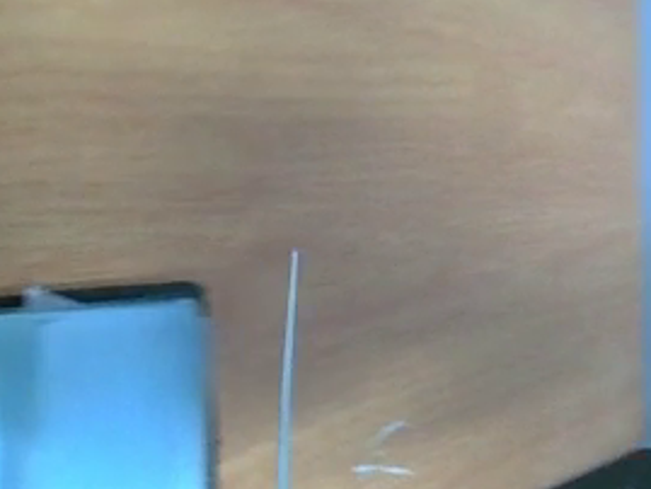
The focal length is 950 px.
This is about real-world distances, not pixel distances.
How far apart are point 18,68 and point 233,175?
8.4 cm

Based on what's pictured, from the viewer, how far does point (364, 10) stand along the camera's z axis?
0.363 m

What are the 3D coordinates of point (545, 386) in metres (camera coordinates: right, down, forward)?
(0.119, 0.077, 0.516)

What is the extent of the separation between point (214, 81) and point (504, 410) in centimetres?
25.6

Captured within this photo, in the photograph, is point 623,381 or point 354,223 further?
point 623,381

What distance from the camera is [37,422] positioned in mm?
213

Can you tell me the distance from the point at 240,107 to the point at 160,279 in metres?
0.065

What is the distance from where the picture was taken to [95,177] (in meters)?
0.246

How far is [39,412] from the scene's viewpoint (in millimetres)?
214

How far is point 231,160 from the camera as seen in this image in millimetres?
294

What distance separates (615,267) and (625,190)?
0.057m

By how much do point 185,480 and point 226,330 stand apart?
0.054 metres

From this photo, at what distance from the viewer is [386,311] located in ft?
1.218

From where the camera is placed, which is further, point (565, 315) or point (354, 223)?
point (565, 315)

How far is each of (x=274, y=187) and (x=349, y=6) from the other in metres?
0.084

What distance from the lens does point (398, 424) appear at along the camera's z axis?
379 mm

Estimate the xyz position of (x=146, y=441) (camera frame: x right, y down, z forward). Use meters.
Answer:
(-0.046, 0.051, 0.240)

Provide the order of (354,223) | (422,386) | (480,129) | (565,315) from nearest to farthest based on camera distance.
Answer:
(354,223)
(422,386)
(480,129)
(565,315)

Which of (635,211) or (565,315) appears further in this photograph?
(635,211)

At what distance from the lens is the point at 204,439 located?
0.259 m

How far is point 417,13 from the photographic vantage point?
0.399 metres

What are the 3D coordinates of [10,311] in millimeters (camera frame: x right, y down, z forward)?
(-73, 15, 215)

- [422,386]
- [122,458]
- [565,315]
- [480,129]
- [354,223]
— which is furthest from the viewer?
[565,315]
